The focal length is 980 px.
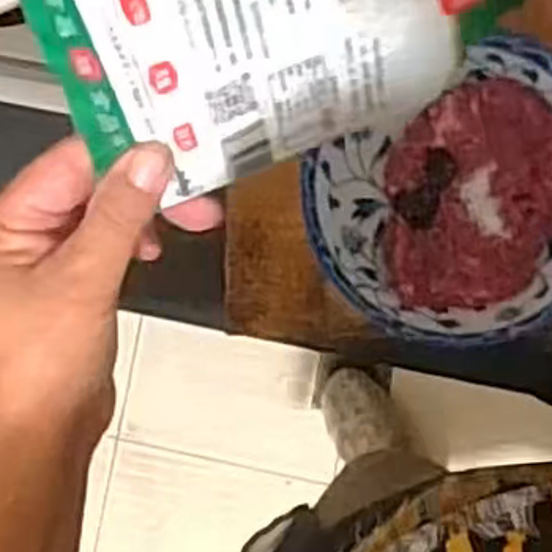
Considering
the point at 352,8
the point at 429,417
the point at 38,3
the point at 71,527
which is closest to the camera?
the point at 38,3

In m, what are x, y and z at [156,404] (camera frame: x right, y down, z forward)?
(-0.157, 0.169, 1.321)

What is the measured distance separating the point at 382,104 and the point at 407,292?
0.152 metres

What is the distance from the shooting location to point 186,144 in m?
0.335

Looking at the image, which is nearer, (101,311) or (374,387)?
(101,311)

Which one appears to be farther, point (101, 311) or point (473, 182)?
point (473, 182)

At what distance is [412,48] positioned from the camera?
1.133ft

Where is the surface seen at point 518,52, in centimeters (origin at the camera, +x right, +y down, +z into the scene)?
(11.7, -10.8, 46.5)

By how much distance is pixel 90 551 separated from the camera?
134.0cm

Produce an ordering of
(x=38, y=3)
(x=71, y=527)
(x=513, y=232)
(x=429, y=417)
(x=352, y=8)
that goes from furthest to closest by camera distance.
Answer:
(x=429, y=417) > (x=513, y=232) > (x=71, y=527) > (x=352, y=8) > (x=38, y=3)

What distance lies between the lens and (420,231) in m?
0.495

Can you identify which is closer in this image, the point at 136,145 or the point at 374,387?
the point at 136,145

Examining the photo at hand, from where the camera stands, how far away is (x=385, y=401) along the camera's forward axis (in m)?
1.263

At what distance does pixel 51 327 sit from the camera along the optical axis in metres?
0.326

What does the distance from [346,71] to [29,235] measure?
12.4 cm

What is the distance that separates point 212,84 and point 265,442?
1.035m

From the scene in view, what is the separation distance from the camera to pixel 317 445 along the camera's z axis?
51.24 inches

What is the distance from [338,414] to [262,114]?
95.8 cm

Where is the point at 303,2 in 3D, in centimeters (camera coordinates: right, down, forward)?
(0.9, -8.8, 30.9)

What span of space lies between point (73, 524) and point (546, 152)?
0.282 metres

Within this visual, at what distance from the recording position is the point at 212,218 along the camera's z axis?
0.375 meters

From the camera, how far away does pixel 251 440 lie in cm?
131.9

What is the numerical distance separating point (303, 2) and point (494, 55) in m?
0.194
